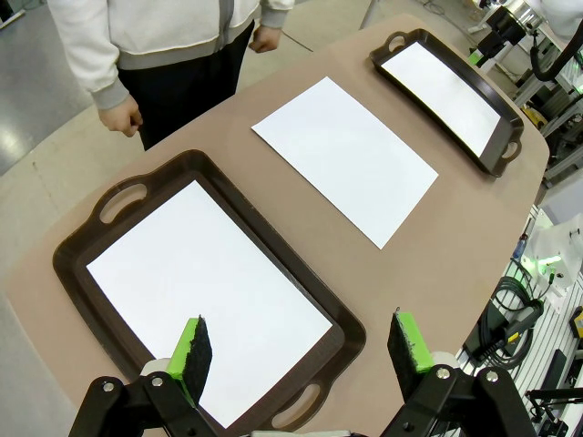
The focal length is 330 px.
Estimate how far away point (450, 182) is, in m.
0.592
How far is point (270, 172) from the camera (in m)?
0.521
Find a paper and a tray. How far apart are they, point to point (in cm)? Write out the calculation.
Paper: at (339, 146), depth ≈ 56.6 cm
Tray: at (321, 366), depth ≈ 42.8 cm
Gap across the image ≈ 33.8 cm
Depth gap = 56.6 - 42.8 = 13.8 cm
Total distance = sqrt(gap across the image^2 + depth gap^2) = sqrt(33.8^2 + 13.8^2) = 36.5 cm
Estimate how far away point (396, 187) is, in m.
0.560
